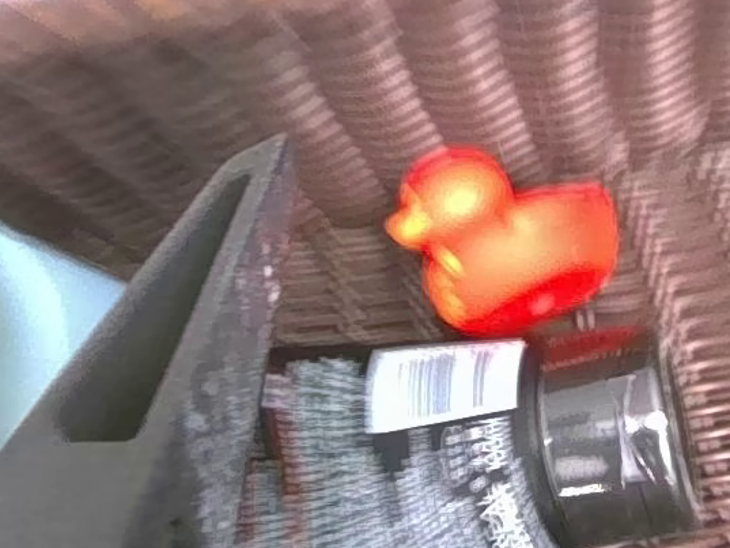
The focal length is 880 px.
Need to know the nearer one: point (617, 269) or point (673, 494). point (673, 494)
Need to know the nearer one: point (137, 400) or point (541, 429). point (137, 400)
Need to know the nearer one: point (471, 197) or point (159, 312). point (159, 312)
